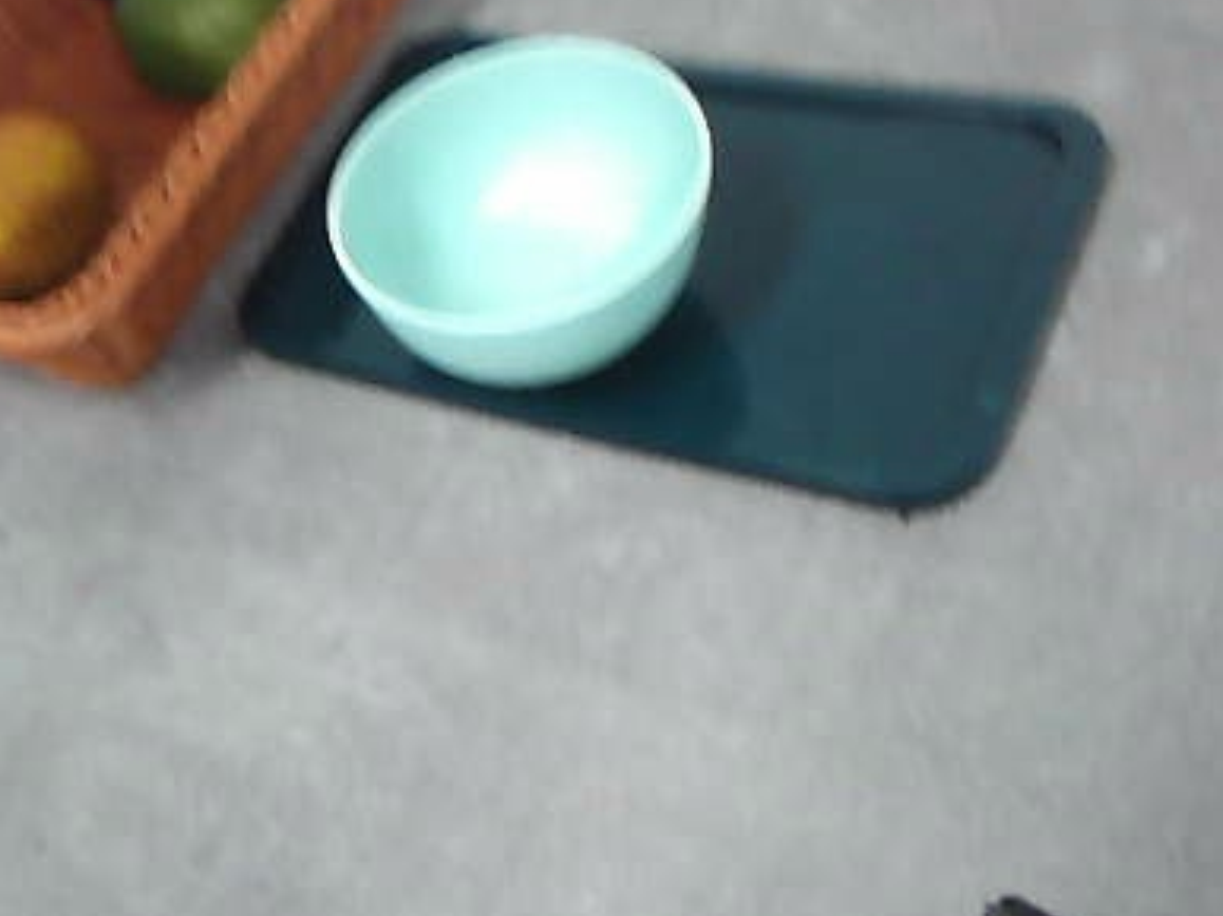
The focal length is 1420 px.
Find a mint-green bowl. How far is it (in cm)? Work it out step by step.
Position in the image: (524, 194)
Opposite edges: (396, 336), (665, 67)
Span in the image = √((665 - 396)² + (336 - 67)²) = 380 px
True span ≈ 12.2 cm
Distance = focal length × true span / span in the image = 1420 × 12.2 / 380 = 45.6 cm
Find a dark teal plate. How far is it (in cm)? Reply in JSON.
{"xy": [847, 353], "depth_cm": 44.7}
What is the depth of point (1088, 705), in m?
0.375
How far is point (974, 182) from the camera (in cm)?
46.8
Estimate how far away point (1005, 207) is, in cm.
46.0
